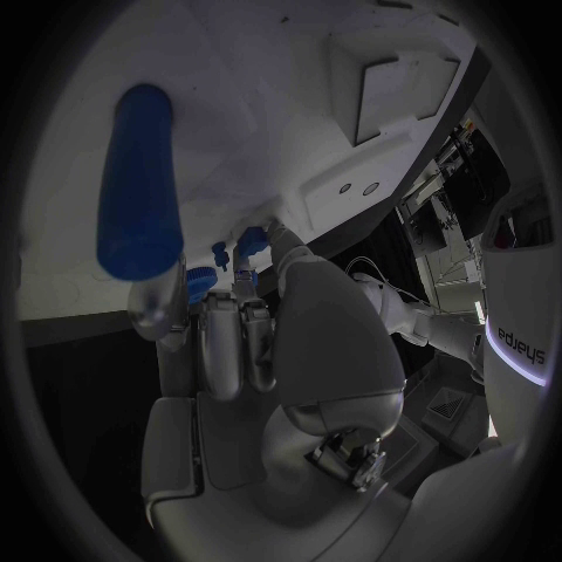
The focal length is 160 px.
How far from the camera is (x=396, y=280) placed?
3.706 feet

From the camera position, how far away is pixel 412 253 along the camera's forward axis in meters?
1.029

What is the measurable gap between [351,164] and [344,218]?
0.458 feet

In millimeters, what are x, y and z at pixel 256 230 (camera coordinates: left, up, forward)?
(17, 34, 132)

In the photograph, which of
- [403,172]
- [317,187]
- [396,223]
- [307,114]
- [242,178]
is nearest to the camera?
[307,114]

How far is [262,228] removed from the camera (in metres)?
0.138

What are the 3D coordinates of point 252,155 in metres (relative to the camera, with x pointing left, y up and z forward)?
(0.013, 0.054, 0.074)

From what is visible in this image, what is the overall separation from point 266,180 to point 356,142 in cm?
6.0

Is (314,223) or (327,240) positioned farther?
(327,240)

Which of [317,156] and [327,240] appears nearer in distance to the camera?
[317,156]

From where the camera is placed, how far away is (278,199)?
12.1cm

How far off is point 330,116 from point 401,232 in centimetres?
148.1

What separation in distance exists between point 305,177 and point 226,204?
6.1 cm

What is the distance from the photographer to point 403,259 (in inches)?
42.78

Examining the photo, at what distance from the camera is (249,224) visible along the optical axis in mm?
130

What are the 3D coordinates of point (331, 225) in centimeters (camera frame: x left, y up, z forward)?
(-8.9, 7.0, 24.0)

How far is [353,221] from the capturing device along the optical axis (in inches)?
11.63

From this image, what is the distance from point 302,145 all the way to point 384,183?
0.483 ft

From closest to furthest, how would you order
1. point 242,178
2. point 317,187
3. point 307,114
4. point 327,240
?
point 307,114 < point 242,178 < point 317,187 < point 327,240

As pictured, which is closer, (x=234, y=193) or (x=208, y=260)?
(x=234, y=193)

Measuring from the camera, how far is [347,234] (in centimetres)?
39.2

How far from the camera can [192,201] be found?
0.082 meters

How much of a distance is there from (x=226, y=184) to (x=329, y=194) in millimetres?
95
